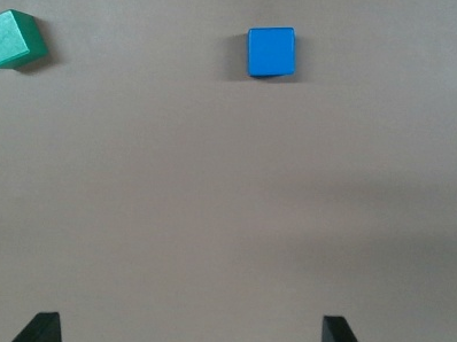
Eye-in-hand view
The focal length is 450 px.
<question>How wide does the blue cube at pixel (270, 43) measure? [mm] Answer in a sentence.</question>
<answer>Edge to edge, the blue cube at pixel (270, 43) spans 50mm.</answer>
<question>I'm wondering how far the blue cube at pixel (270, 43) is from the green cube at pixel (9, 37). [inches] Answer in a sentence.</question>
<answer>The green cube at pixel (9, 37) and the blue cube at pixel (270, 43) sit about 11.1in from each other.</answer>
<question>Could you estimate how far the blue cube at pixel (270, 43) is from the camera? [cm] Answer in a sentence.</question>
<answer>From the lens, the blue cube at pixel (270, 43) is about 47.9cm away.</answer>
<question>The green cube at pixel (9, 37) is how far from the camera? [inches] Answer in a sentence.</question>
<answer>From the lens, the green cube at pixel (9, 37) is about 18.7in away.</answer>
